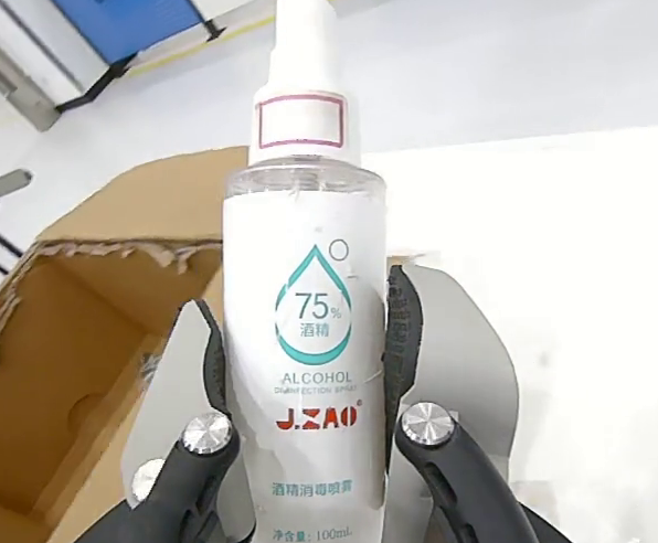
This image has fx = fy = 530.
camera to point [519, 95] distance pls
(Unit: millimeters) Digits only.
1705
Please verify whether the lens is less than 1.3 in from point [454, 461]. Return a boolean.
False
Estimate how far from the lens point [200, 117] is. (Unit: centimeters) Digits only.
313.4
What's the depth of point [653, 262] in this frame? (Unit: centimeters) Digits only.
35.5
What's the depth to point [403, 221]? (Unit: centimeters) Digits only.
52.7
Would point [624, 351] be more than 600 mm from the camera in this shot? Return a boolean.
False
